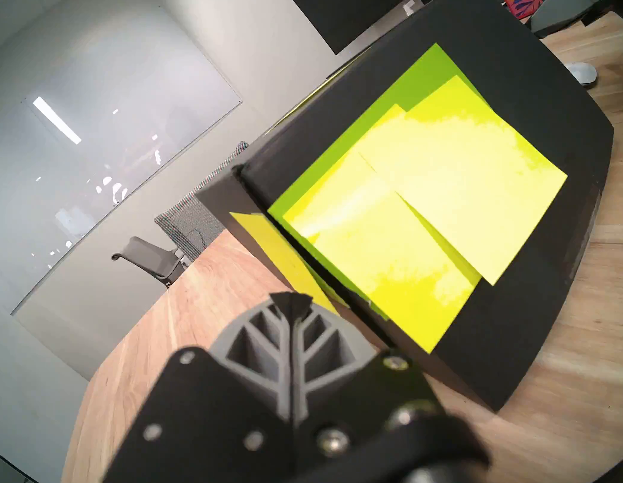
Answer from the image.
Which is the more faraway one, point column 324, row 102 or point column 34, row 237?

Point column 34, row 237.

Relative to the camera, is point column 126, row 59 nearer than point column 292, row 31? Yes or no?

No.

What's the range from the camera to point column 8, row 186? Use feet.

About 5.8 feet.

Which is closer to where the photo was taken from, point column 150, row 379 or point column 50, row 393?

Point column 150, row 379.

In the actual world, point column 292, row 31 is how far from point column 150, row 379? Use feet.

About 6.4 feet.

